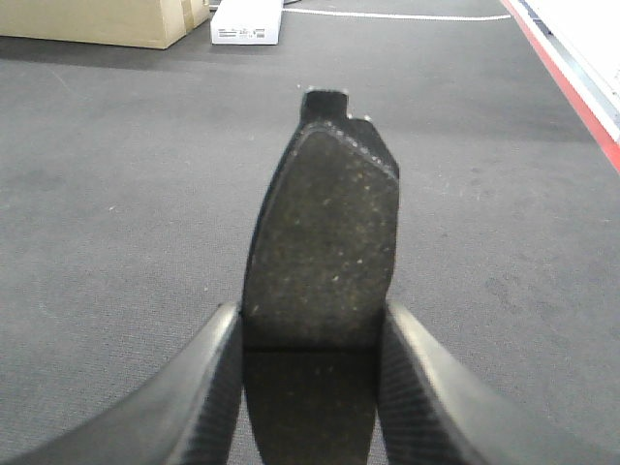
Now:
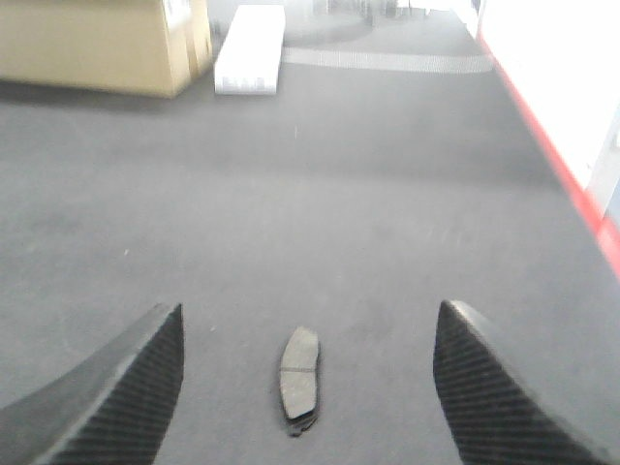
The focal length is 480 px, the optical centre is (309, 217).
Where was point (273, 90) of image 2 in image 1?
[274, 39]
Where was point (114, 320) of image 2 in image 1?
[96, 281]
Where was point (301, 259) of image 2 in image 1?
hidden
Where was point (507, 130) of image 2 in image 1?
[528, 79]
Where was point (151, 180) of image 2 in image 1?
[141, 134]
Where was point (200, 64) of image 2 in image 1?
[195, 14]
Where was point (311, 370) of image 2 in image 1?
hidden
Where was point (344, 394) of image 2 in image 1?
hidden
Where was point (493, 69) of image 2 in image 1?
[512, 17]
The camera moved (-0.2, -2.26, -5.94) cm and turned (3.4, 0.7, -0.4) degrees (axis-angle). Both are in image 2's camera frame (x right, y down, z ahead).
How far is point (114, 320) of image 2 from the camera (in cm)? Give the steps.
In image 1: (96, 281)
Lens distortion: small
With the camera's turn undone = (96, 281) rotated by (-3.4, -0.7, 0.4) degrees = (86, 309)
Parallax in x = 86 - 114 = -28 px
Pixels from centre = 86 - 309 = -223 px
Depth = (focal length · move right - pixels from centre · move ahead) / parallax = (480 · (-0.2) - (-223) · (-5.94)) / (-28) = (-96 - 1324.62) / (-28) = -1420.62 / (-28) = 50.7 cm
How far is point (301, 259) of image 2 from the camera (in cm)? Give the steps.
In image 1: hidden, so can't triangulate
Estimated depth ≈ 60.3 cm
